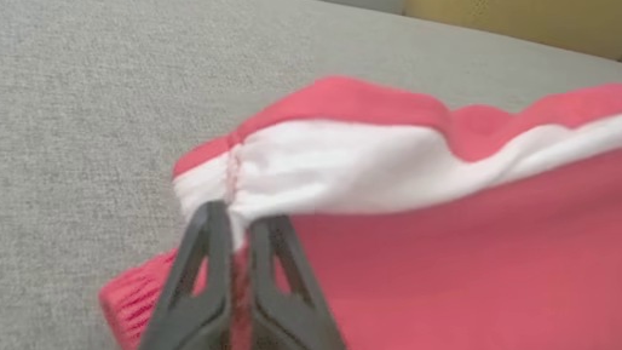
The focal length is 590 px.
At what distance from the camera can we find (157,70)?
10.22 inches

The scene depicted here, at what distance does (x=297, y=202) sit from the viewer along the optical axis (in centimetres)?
10.1

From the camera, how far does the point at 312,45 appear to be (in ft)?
1.111

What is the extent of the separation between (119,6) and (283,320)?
25.6cm

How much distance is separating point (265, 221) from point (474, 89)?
1.003 feet

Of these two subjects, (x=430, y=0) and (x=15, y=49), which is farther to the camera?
(x=430, y=0)

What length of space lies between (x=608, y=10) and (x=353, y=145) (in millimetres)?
720

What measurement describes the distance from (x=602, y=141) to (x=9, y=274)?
164 millimetres

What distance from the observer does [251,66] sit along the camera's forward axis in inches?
11.57

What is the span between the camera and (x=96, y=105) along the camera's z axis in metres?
0.226

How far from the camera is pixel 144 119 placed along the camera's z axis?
0.763ft

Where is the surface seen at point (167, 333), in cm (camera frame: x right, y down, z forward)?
(-1.8, 2.0, 7.5)

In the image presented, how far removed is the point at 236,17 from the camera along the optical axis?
328mm

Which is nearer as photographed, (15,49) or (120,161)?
(120,161)

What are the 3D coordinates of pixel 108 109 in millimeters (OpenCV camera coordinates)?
(-81, -26, 228)

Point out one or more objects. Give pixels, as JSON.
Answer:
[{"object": "garment", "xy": [528, 287]}]

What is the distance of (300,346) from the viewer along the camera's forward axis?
0.249 feet
